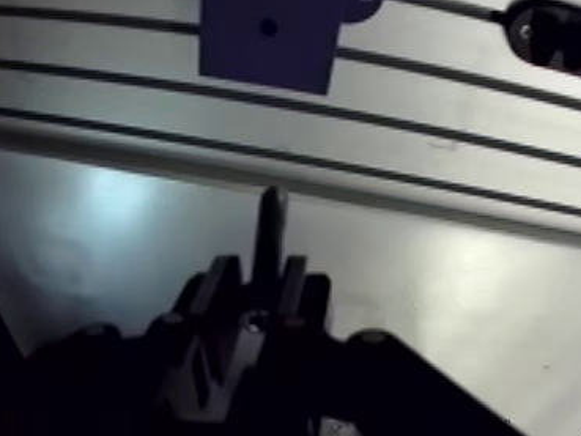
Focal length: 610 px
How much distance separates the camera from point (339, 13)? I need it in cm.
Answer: 29.5
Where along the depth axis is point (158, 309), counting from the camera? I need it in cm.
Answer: 62.8
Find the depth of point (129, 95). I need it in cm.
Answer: 44.4
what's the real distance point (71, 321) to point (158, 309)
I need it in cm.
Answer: 13.6
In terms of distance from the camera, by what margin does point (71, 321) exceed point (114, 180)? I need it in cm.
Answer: 18.8
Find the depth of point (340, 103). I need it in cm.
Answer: 41.9
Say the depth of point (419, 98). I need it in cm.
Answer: 40.5
